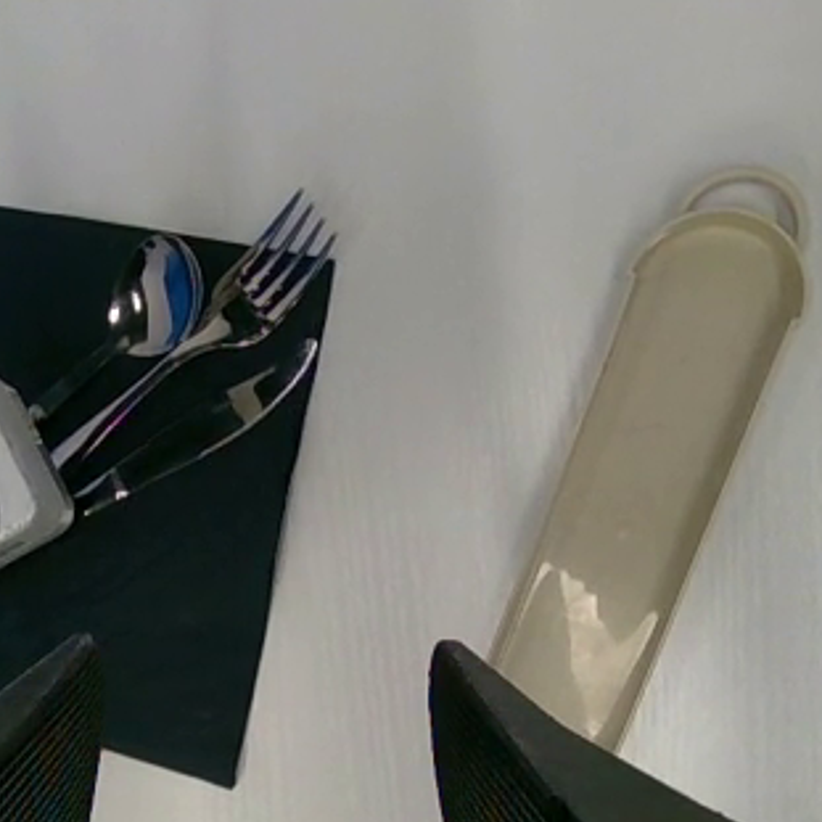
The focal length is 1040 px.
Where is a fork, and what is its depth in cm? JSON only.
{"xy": [260, 292], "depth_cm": 36.3}
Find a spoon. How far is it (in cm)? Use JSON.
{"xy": [154, 307], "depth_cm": 36.0}
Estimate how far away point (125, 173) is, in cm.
38.1
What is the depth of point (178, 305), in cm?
36.1
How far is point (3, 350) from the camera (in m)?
0.408
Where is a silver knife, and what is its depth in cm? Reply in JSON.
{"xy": [241, 405], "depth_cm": 37.1}
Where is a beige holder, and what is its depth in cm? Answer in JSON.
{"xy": [717, 292], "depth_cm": 30.4}
